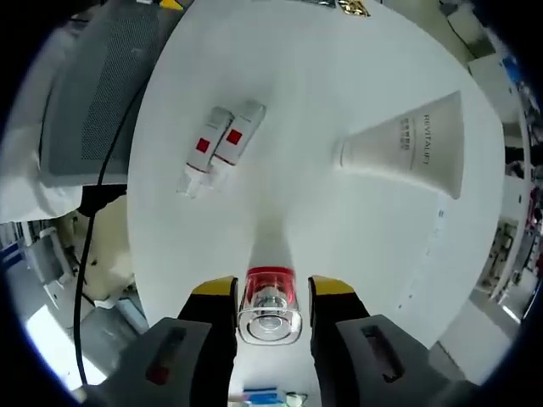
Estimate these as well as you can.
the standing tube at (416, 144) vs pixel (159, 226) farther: pixel (159, 226)
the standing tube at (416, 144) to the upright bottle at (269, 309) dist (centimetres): 13
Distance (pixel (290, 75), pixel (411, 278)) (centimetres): 44
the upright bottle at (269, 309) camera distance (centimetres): 8
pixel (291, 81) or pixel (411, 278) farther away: pixel (411, 278)
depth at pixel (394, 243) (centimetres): 25
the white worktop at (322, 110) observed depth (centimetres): 22
